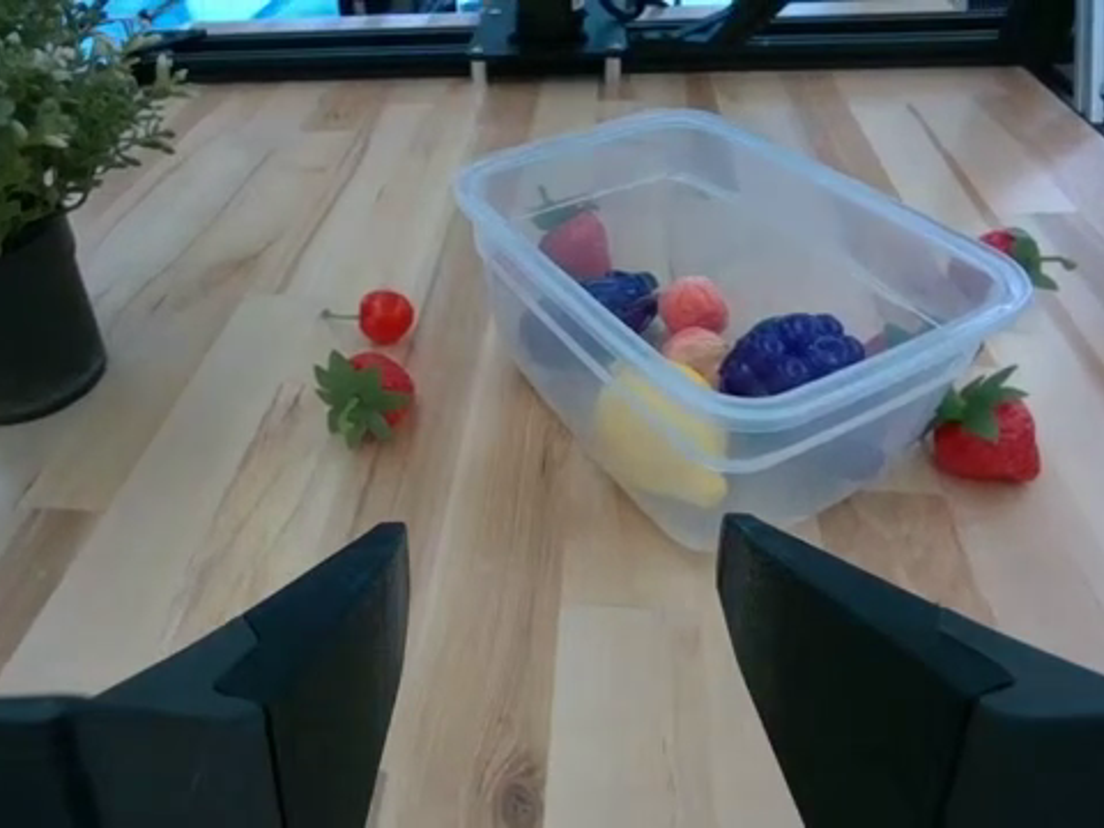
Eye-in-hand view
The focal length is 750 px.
> If the robot clears objects from left to right in the image, which does it pick first, the strawberry at [985, 449] or the yellow lemon?
a: the strawberry
b: the yellow lemon
b
> If this photo were flipped top to bottom, would the yellow lemon appear to the right or left of the strawberry at [985, 449]?
a: right
b: left
b
> To move the tupperware off the picture by the shortest route, should it be slid left or right?
a: left
b: right
b
> Ranking the objects by how close they appear to the image's bottom edge, closest first, does the yellow lemon rank above the pink fruit at [691, 300]?
a: no
b: yes
b
> Measuring sideways from the tupperware, which edge of the frame, left or right, could a ruler reach in the shortest distance?
a: left
b: right
b
